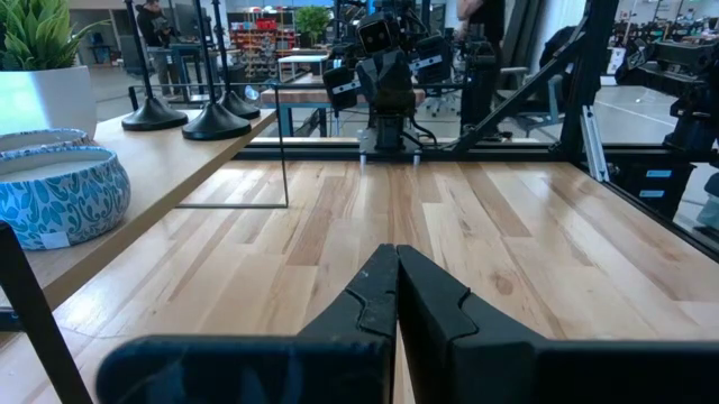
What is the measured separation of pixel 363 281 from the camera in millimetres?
80

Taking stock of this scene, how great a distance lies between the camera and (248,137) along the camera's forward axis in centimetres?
39.5

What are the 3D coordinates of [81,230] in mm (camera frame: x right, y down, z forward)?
(-133, 12, 170)

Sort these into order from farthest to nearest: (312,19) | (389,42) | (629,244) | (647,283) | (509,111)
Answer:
(312,19) → (509,111) → (389,42) → (629,244) → (647,283)

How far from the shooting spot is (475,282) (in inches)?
15.29

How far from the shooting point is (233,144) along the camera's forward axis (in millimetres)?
352

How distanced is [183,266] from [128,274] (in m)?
0.059

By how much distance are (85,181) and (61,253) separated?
0.118 feet

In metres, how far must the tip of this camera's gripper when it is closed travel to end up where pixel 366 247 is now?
0.348

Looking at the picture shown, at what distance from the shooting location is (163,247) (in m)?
0.462

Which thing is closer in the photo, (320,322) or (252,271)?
(320,322)

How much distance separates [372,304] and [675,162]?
3.076 feet

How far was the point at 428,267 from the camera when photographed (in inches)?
3.47

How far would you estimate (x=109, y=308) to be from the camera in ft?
1.181

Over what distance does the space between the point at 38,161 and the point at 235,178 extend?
497mm

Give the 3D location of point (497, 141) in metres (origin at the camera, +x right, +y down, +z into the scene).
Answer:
(0.301, -0.142, 0.809)

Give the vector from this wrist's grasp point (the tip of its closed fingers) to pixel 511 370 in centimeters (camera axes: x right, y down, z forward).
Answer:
(0.7, -0.1, -6.9)

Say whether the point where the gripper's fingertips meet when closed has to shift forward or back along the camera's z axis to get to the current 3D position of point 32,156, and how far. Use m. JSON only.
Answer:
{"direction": "forward", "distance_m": 0.082}

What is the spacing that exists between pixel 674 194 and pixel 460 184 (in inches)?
19.82

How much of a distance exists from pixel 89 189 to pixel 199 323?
21.1 centimetres

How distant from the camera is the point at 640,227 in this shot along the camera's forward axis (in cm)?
49.5

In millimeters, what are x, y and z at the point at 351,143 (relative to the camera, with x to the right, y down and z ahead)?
(-25, -142, 832)

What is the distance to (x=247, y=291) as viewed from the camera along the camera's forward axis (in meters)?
0.384

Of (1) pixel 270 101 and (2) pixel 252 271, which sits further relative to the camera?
(1) pixel 270 101

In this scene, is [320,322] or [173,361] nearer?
[173,361]

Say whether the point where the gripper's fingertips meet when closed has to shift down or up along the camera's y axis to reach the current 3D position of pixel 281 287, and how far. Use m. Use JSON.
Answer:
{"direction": "down", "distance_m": 0.069}

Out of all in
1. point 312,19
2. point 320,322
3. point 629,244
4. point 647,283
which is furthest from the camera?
point 312,19
